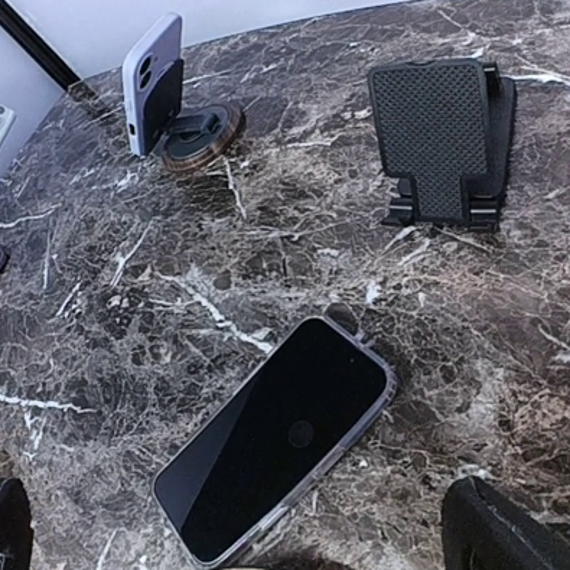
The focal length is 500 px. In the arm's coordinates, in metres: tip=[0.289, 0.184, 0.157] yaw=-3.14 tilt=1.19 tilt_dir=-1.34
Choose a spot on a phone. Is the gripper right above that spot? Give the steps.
Phone: at (308, 404)
Where the gripper would land: (400, 550)
Gap right in the picture ≈ -0.038 m
Gap up in the picture ≈ 0.083 m
Picture right, in the arm's axes = (cos(yaw), sin(yaw)) = (cos(-3.14), sin(-3.14)) = (-1.000, -0.002)
Picture up, in the arm's axes = (-sin(yaw), cos(yaw)) = (0.002, -1.000)
Move = gap right · picture right + gap up · picture up = -0.038 · (-1.000, -0.002) + 0.083 · (0.002, -1.000) = (0.038, -0.083) m
Goal = tip + move = (0.289, 0.184) + (0.038, -0.083) = (0.327, 0.101) m
Length of the move = √(0.038² + (-0.083)²) = 0.091 m
Lined up (within 0.02 m)? 0.091 ≥ 0.02, so no
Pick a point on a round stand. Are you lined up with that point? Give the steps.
Round stand: at (188, 152)
Where the gripper would land: (400, 550)
Gap right in the picture ≈ -0.131 m
Gap up in the picture ≈ 0.350 m
Picture right, in the arm's axes = (cos(yaw), sin(yaw)) = (cos(-3.14), sin(-3.14)) = (-1.000, -0.002)
Picture up, in the arm's axes = (-sin(yaw), cos(yaw)) = (0.002, -1.000)
Move = gap right · picture right + gap up · picture up = -0.131 · (-1.000, -0.002) + 0.350 · (0.002, -1.000) = (0.132, -0.350) m
Goal = tip + move = (0.289, 0.184) + (0.132, -0.350) = (0.421, -0.166) m
Length of the move = √(0.132² + (-0.350)²) = 0.374 m
Lined up (within 0.02 m)? 0.374 ≥ 0.02, so no
